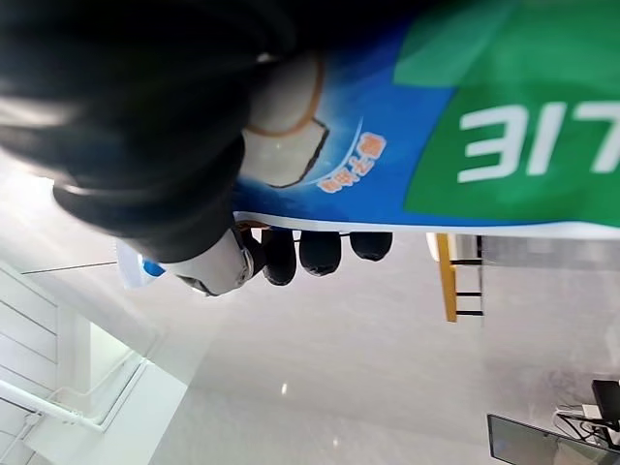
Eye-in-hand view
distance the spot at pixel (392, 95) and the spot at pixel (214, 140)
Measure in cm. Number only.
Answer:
5.4
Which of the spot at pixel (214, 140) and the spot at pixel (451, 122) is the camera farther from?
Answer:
spot at pixel (451, 122)
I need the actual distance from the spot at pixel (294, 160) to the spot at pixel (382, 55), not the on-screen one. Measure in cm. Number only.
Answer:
3.6
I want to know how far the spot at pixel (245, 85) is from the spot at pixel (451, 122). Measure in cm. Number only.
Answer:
6.1
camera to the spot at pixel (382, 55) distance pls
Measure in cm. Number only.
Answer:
7.8
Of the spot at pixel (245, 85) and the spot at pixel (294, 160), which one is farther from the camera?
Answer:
spot at pixel (294, 160)
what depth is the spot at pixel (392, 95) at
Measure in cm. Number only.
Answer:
8.9
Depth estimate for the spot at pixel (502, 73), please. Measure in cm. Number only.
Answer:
7.9
